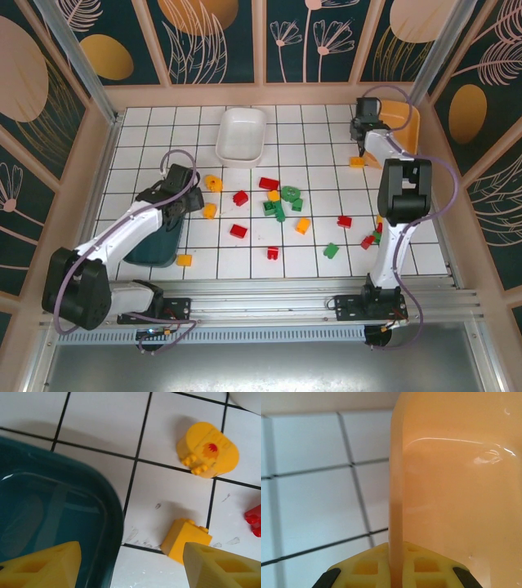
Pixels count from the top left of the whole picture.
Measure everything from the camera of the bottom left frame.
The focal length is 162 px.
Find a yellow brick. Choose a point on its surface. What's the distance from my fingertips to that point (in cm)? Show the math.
Where the fingertips would meet: pixel (132, 549), depth ≈ 9.4 cm
Yellow brick: pixel (185, 539), depth ≈ 15.6 cm
Forward = object depth - fingertip depth = 15.6 - 9.4 = 6.2 cm
Right of the fingertips ≈ 5.3 cm
Down from the fingertips ≈ 1.3 cm
Straight-line distance = sqrt(forward^2 + right^2 + down^2) = sqrt(6.2^2 + 5.3^2 + 1.3^2) = 8.3 cm
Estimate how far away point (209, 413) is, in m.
0.21
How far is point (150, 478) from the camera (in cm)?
19.3
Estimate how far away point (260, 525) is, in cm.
17.9
